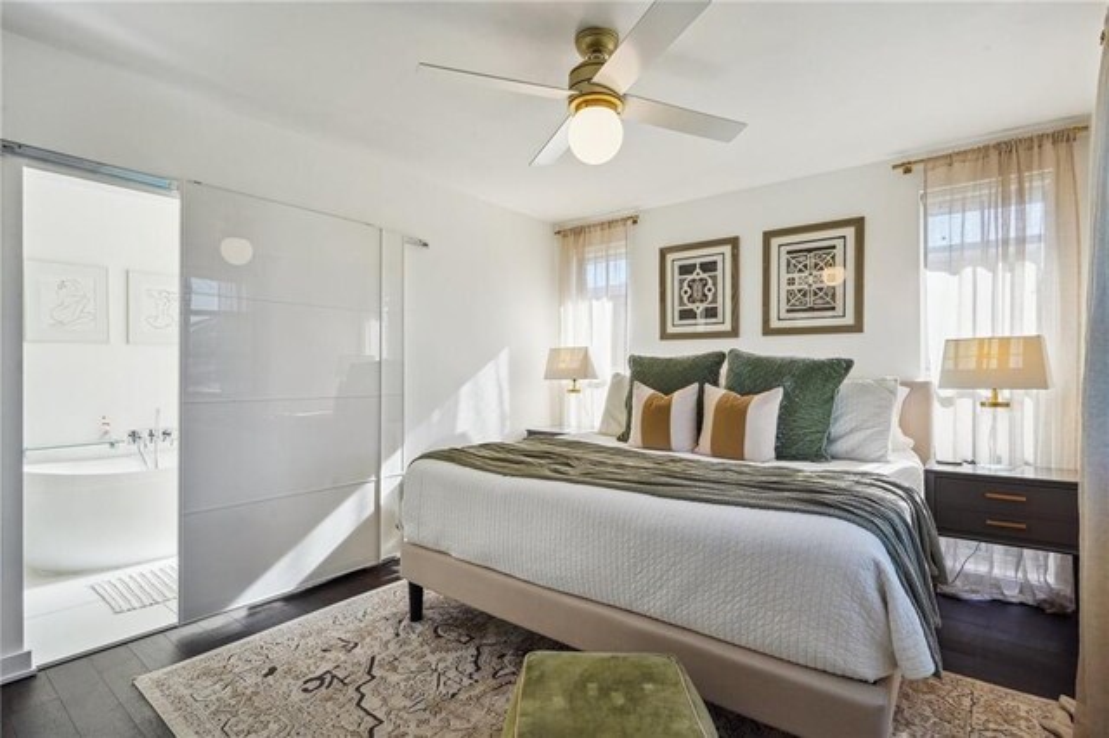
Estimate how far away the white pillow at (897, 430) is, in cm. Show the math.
Edge pixels: (901, 384), (901, 450)
Real size ≈ 35.8 cm
Size in the image = 450 − 384 = 66 px
Focal length ≈ 540 px
Depth = focal length × real size ÷ size in the image = 540 × 35.8 ÷ 66 = 292.9 cm
